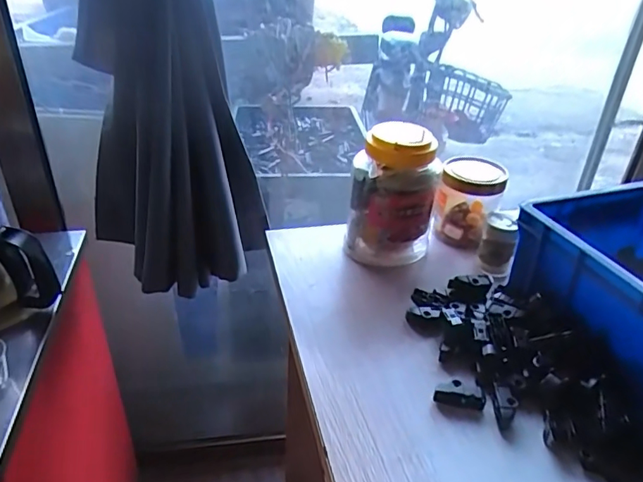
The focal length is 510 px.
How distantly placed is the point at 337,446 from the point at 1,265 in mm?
444

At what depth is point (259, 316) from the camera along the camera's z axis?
1363mm

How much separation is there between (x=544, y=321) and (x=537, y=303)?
25 millimetres

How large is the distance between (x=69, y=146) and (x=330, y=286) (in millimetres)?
612

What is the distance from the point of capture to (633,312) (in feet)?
1.48

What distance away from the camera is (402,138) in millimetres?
638

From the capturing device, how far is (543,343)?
1.636ft

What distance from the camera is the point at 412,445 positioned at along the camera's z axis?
443mm

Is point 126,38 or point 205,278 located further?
point 205,278

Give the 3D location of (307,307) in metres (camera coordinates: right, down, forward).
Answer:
(-0.017, 0.078, 0.590)

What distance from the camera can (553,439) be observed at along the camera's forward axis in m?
0.44

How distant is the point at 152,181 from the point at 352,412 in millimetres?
372

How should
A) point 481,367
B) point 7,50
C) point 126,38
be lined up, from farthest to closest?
point 7,50 > point 481,367 > point 126,38

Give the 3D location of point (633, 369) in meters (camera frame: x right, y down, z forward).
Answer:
(0.282, 0.116, 0.458)

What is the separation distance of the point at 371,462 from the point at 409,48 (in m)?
2.24

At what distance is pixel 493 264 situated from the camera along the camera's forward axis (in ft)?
2.17

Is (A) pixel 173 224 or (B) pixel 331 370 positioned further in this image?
(A) pixel 173 224

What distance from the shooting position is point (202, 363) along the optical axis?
4.643 ft

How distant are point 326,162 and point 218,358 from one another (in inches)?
24.80

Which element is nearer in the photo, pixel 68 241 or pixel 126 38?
pixel 126 38

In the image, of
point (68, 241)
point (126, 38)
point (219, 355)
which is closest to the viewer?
point (126, 38)

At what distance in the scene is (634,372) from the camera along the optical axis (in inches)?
17.99

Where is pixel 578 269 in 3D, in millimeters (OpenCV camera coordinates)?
(256, 28, 505)
